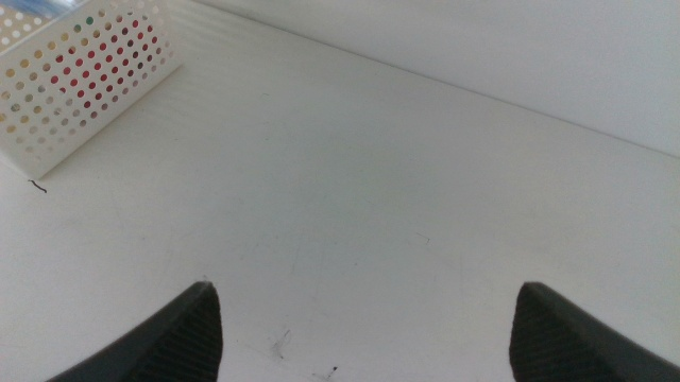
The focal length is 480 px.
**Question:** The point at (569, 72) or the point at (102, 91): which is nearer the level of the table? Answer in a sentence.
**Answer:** The point at (102, 91) is lower.

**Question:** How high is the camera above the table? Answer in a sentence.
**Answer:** It's 398 mm up.

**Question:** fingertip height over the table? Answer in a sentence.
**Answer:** The drop is 283 mm.

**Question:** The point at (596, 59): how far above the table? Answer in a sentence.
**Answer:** Its height is 90 mm.

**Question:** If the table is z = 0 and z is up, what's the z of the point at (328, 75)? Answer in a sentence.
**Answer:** It's 0 mm up.

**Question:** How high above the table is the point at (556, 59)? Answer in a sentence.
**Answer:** It's 77 mm up.

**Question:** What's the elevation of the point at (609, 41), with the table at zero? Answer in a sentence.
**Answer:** It's 113 mm up.

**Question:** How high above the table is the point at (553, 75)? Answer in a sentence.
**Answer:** It's 57 mm up.

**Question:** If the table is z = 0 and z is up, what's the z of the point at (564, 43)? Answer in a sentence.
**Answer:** Its height is 98 mm.

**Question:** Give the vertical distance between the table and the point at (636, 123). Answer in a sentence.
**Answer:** Its height is 31 mm.

